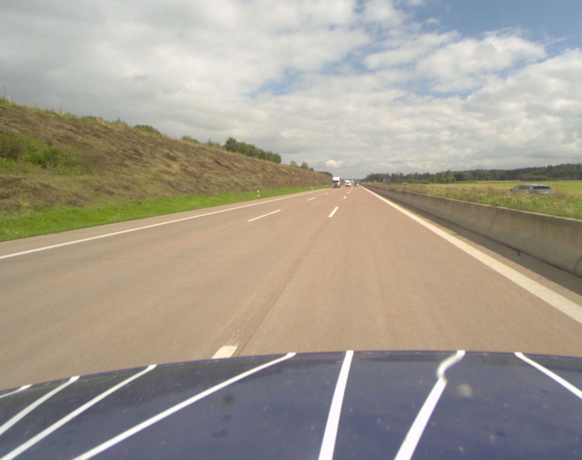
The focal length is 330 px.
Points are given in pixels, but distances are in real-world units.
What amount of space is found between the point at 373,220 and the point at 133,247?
8.46 m

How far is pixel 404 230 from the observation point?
35.0ft

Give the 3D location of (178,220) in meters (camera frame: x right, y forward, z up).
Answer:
(-5.42, 18.05, 0.57)

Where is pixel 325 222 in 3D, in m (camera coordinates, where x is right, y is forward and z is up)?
(1.58, 13.88, 0.33)

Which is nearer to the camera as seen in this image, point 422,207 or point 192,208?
point 422,207

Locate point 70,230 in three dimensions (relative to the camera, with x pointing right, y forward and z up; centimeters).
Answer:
(-873, 1551, 15)

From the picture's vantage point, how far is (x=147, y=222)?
60.7 feet

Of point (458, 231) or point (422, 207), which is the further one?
point (422, 207)

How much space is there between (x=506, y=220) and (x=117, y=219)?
20576 millimetres

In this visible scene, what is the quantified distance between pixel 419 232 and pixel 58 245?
11317 millimetres

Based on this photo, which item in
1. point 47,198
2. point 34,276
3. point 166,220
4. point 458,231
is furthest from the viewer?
point 47,198

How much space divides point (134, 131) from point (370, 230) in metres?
42.4

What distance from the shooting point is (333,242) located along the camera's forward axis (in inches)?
365

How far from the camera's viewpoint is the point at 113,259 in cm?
896

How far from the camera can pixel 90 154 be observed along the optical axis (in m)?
26.3

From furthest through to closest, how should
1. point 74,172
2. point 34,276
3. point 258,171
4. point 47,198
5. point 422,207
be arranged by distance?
point 258,171 > point 74,172 > point 47,198 > point 422,207 > point 34,276

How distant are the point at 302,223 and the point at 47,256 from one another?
801cm

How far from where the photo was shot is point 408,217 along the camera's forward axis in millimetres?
14217

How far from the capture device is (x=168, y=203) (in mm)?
29170

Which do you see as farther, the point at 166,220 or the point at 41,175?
the point at 41,175

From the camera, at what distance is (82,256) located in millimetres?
9767

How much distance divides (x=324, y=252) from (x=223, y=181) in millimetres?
41462

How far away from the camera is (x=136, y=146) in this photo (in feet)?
130
